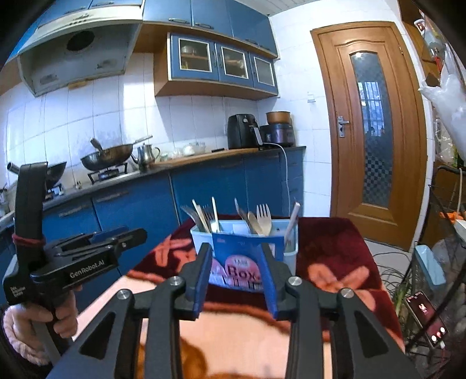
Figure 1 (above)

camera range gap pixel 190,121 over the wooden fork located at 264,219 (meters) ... 0.978
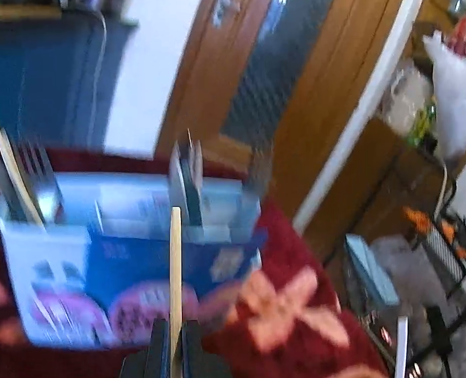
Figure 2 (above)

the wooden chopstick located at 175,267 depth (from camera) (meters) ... 0.131
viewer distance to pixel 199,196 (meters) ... 0.190
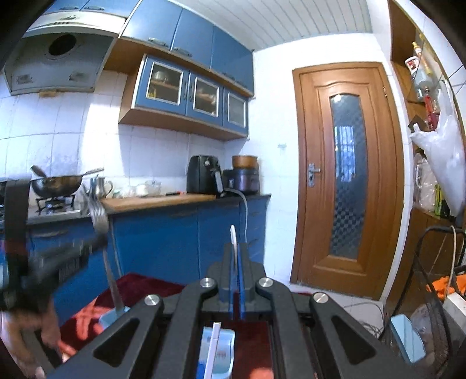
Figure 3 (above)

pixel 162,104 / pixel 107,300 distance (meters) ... 1.031
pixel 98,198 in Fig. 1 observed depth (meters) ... 0.583
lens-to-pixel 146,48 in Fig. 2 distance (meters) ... 1.389
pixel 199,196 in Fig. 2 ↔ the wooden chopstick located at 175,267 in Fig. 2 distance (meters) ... 0.066
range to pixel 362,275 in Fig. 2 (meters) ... 0.601
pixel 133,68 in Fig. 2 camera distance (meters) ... 1.435
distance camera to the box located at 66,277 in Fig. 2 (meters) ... 0.160
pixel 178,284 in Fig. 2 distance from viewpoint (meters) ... 0.127
